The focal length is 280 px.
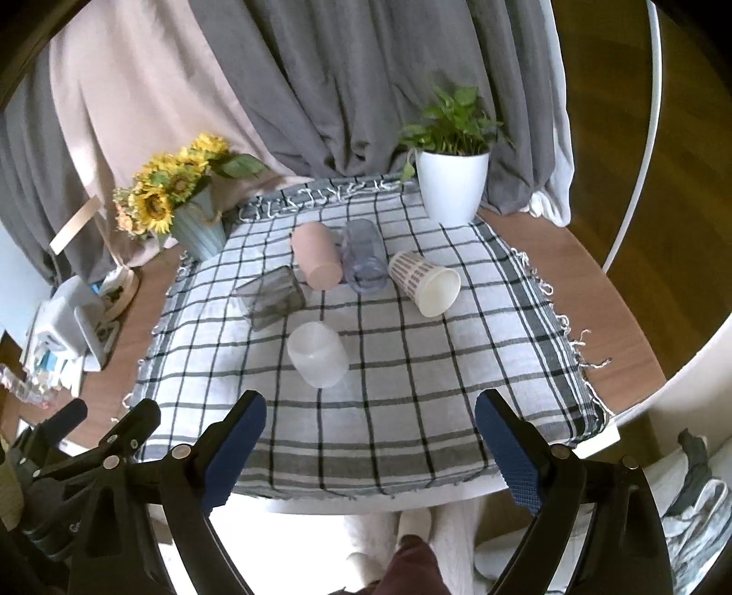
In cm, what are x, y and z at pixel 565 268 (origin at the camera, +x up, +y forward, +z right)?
(8.3, 41.8, 35.5)

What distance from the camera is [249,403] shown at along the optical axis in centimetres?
9.4

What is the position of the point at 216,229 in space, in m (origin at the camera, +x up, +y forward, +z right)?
(0.191, 0.549, -0.346)

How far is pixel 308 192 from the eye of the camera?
0.614 meters

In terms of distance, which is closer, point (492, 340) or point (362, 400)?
point (362, 400)

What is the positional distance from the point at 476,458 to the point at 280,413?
0.235 metres

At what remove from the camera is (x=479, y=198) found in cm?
47.7

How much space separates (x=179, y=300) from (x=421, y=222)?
0.521 metres

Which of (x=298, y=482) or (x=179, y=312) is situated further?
(x=179, y=312)

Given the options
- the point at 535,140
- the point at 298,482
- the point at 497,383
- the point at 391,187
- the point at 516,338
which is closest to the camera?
the point at 298,482

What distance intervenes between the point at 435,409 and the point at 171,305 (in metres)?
0.535

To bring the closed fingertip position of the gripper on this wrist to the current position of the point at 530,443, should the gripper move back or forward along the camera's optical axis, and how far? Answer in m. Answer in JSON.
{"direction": "back", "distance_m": 0.059}

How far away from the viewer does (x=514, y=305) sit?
1.236 feet

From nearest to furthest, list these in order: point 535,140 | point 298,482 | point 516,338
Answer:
point 298,482
point 516,338
point 535,140

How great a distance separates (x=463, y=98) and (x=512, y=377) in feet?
1.526

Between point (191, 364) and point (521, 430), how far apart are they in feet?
1.511

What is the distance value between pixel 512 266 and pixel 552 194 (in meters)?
0.256

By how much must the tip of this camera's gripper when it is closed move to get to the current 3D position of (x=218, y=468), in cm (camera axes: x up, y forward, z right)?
(-1.0, -6.2, -4.7)

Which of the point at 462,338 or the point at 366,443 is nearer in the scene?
the point at 366,443

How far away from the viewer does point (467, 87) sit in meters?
0.377

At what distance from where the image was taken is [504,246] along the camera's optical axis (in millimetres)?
446

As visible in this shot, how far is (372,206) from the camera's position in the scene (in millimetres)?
598

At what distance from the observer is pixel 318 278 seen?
421mm

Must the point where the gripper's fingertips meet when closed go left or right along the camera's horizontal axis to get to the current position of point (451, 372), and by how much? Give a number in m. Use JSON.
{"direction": "right", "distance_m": 0.098}

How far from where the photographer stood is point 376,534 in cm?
76.4

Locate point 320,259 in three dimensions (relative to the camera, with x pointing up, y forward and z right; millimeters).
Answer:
(82, 411, -73)

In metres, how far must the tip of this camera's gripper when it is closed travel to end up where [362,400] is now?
0.204
